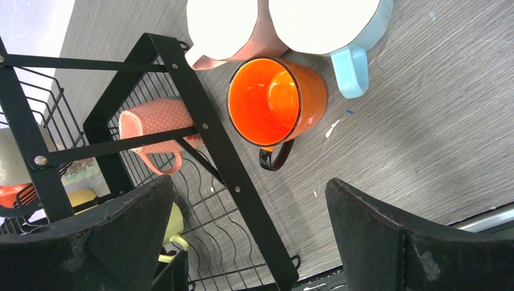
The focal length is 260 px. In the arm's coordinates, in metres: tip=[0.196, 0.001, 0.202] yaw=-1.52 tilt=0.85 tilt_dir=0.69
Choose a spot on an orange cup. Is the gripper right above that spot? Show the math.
Orange cup: pixel (277, 98)
Where the gripper would land: (343, 132)
Offset right in the image ≈ -0.084 m
Offset up in the image ≈ 0.037 m
Image right, in the arm's axes = (cos(yaw), sin(yaw)) = (cos(-1.52), sin(-1.52)) = (0.051, -0.999)
Image up, in the arm's axes = (-sin(yaw), cos(yaw)) = (0.999, 0.051)
Move = offset right × image right + offset up × image up = -0.084 × (0.051, -0.999) + 0.037 × (0.999, 0.051) = (0.033, 0.086) m
Target = tip + move = (0.196, 0.001) + (0.033, 0.086) = (0.229, 0.087) m
Distance to move = √(0.033² + 0.086²) = 0.092 m
Lined up (within 0.02 m)? 0.092 ≥ 0.02, so no
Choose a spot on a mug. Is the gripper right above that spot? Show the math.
Mug: pixel (233, 33)
Where the gripper would land: (343, 132)
Offset right in the image ≈ -0.071 m
Offset up in the image ≈ 0.098 m
Image right, in the arm's axes = (cos(yaw), sin(yaw)) = (cos(-1.52), sin(-1.52)) = (0.051, -0.999)
Image up, in the arm's axes = (-sin(yaw), cos(yaw)) = (0.999, 0.051)
Move = offset right × image right + offset up × image up = -0.071 × (0.051, -0.999) + 0.098 × (0.999, 0.051) = (0.094, 0.076) m
Target = tip + move = (0.196, 0.001) + (0.094, 0.076) = (0.290, 0.077) m
Distance to move = √(0.094² + 0.076²) = 0.121 m
Lined up (within 0.02 m)? 0.121 ≥ 0.02, so no
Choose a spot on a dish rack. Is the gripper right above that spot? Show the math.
Dish rack: pixel (238, 259)
Where the gripper would land: (343, 132)
Offset right in the image ≈ -0.147 m
Offset up in the image ≈ -0.222 m
Image right, in the arm's axes = (cos(yaw), sin(yaw)) = (cos(-1.52), sin(-1.52)) = (0.051, -0.999)
Image up, in the arm's axes = (-sin(yaw), cos(yaw)) = (0.999, 0.051)
Move = offset right × image right + offset up × image up = -0.147 × (0.051, -0.999) + (-0.222) × (0.999, 0.051) = (-0.229, 0.136) m
Target = tip + move = (0.196, 0.001) + (-0.229, 0.136) = (-0.033, 0.137) m
Distance to move = √((-0.229)² + 0.136²) = 0.266 m
Lined up (within 0.02 m)? 0.266 ≥ 0.02, so no
